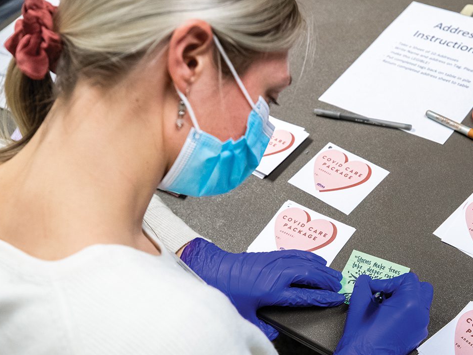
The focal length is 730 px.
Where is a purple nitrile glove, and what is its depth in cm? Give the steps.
Location: (264, 278)
Opposite edges: (180, 257), (344, 296)
Span in the image = √((344 - 180)² + (296 - 257)²) = 169 px
Physical span ≈ 19.6 cm
Distance from the camera = focal length · physical span / span in the image = 730 · 19.6 / 169 = 84.7 cm
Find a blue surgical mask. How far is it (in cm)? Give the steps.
Location: (218, 155)
Opposite edges: (183, 194), (262, 98)
Span in the image = √((262 - 183)² + (194 - 98)²) = 124 px
Physical span ≈ 13.4 cm
Distance from the camera = focal length · physical span / span in the image = 730 · 13.4 / 124 = 78.9 cm
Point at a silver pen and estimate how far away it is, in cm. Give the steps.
Location: (360, 119)
Opposite edges: (313, 111), (412, 127)
Span in the image = √((412 - 313)² + (127 - 111)²) = 100 px
Physical span ≈ 13.8 cm
Distance from the camera = focal length · physical span / span in the image = 730 · 13.8 / 100 = 100.7 cm
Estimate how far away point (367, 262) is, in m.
0.87
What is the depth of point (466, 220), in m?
0.89
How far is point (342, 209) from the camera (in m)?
0.92
